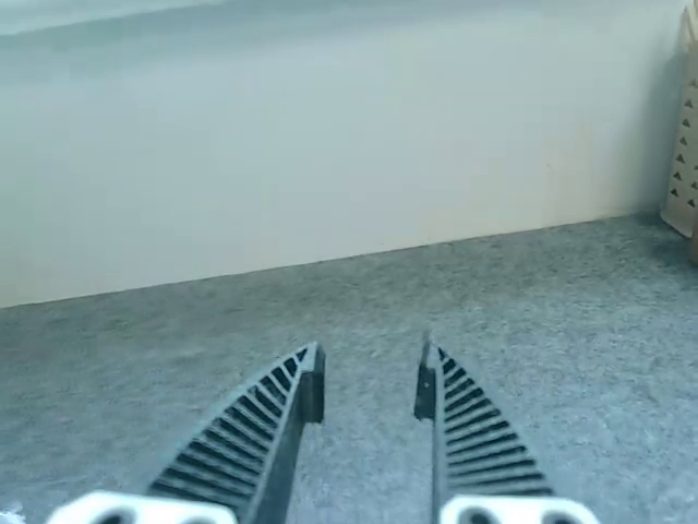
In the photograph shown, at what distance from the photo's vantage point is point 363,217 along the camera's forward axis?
19.90 inches

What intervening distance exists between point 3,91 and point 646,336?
1.759 ft

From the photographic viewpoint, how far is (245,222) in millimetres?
487

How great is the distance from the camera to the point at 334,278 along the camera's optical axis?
1.533ft

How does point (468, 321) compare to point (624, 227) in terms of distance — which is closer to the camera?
point (468, 321)

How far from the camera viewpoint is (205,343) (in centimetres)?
40.4

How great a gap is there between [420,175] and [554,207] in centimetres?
15.3

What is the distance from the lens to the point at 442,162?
1.593 ft

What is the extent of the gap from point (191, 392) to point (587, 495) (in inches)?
10.31

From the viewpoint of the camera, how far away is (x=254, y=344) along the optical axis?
0.394m

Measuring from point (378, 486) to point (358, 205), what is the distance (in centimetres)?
29.0

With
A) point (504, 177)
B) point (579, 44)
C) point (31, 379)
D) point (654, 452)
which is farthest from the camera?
point (504, 177)

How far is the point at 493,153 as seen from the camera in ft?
1.600

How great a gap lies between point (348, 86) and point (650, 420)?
34.5cm

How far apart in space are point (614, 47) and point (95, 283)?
54.4cm

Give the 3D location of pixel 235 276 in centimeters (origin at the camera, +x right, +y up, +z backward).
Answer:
(-12.8, -1.4, -49.5)

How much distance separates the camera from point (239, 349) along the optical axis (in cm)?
39.1

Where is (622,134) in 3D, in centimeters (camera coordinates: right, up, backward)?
(26.0, 12.7, -49.3)

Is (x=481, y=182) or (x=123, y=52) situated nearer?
(x=123, y=52)

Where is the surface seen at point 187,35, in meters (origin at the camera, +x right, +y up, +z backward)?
(-0.143, 0.185, -0.404)

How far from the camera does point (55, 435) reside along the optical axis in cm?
34.0

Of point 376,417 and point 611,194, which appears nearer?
point 376,417

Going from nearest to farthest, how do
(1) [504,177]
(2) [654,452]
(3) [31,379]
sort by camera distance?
(2) [654,452] → (3) [31,379] → (1) [504,177]
